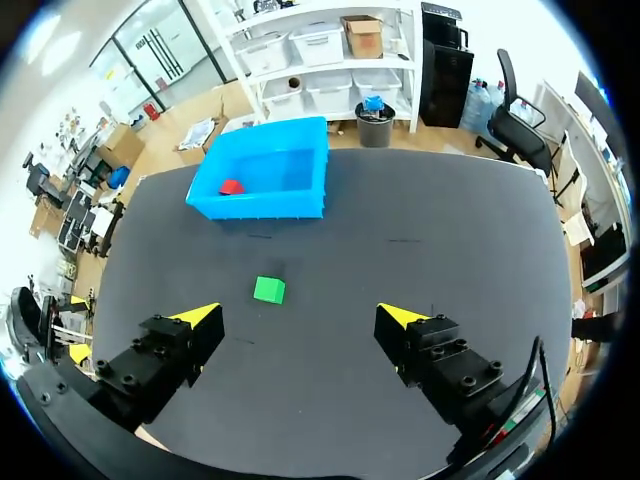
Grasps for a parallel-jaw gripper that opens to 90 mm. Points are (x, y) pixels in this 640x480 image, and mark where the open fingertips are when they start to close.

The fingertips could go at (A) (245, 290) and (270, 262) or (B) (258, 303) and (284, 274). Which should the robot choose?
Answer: B

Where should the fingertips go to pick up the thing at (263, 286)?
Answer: [[258, 311], [286, 270]]

